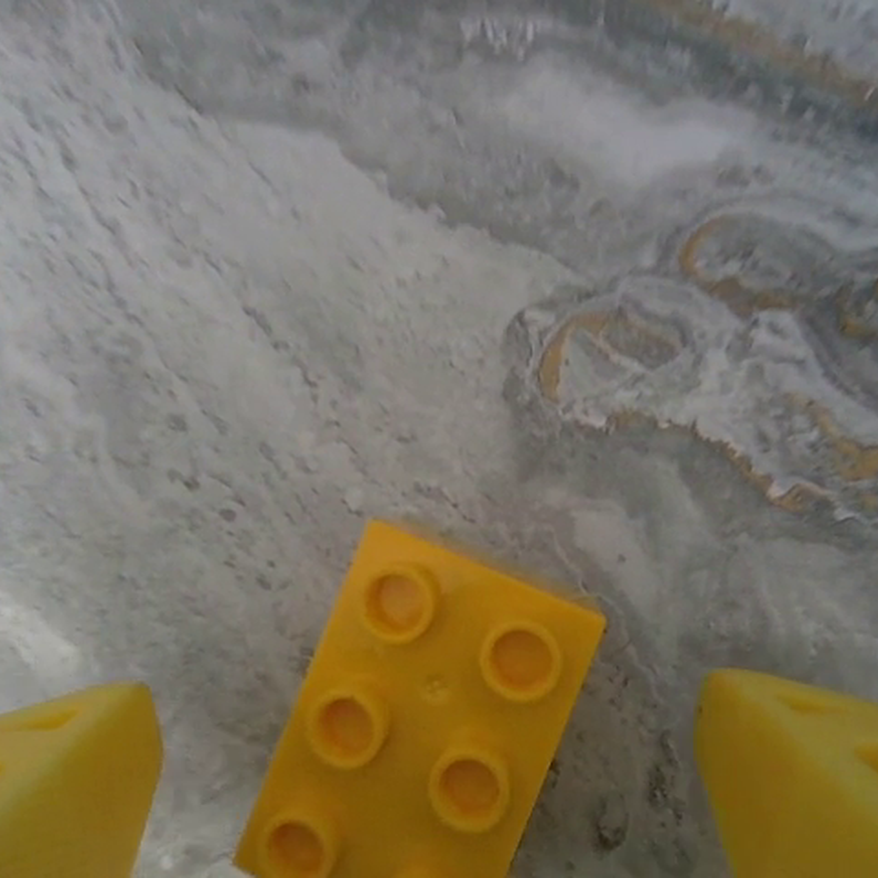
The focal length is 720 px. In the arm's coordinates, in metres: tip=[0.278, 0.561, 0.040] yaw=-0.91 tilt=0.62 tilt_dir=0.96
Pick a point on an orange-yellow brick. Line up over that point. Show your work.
Orange-yellow brick: pixel (434, 703)
Where the gripper would land: (425, 710)
Gap right in the picture ≈ 0.003 m
Gap up in the picture ≈ 0.002 m
Picture right, in the arm's axes = (cos(yaw), sin(yaw)) = (cos(-0.91), sin(-0.91)) = (0.614, -0.790)
Picture up, in the arm's axes = (-sin(yaw), cos(yaw)) = (0.790, 0.614)
Move = gap right × picture right + gap up × picture up = 0.003 × (0.614, -0.790) + 0.002 × (0.790, 0.614) = (0.003, -0.001) m
Goal = tip + move = (0.278, 0.561) + (0.003, -0.001) = (0.281, 0.560) m
Distance to move = √(0.003² + (-0.001)²) = 0.003 m
Already lined up (within 0.02 m)? 0.003 < 0.02, so yes
